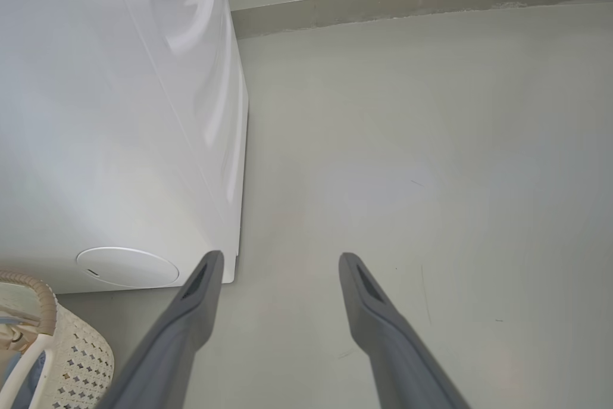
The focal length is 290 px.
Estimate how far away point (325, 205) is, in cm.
41.0
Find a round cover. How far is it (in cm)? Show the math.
Location: (127, 268)
Endpoints: (75, 259), (178, 276)
Size in the image = √((178 − 75)² + (276 − 259)²) = 104 px
True size ≈ 10.3 cm
Depth = focal length × true size ÷ size in the image = 290 × 10.3 ÷ 104 = 28.7 cm
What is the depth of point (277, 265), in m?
0.365
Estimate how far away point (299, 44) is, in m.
0.688
